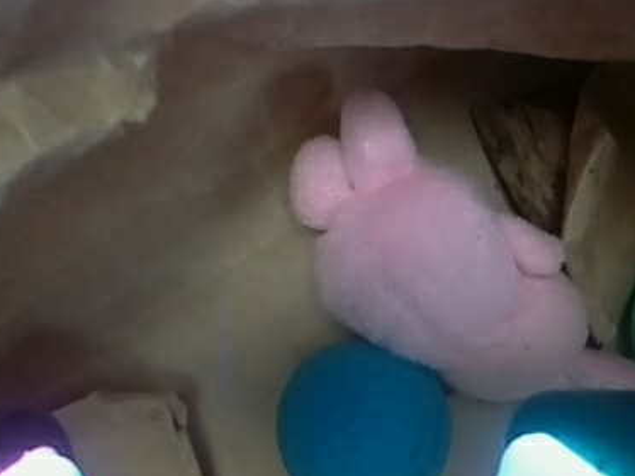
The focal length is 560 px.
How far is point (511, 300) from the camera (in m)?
0.11
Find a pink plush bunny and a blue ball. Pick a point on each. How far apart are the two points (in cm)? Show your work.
Pink plush bunny: pixel (437, 269), depth ≈ 10.4 cm
Blue ball: pixel (364, 430), depth ≈ 11.5 cm
Offset across the image ≈ 3.6 cm
Depth offset = 11.5 - 10.4 = 1.1 cm
Total distance = √(offset across the image² + depth offset²) = √(3.6² + 1.1²) = 3.8 cm
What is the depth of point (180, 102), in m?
0.12
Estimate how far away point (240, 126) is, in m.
0.13
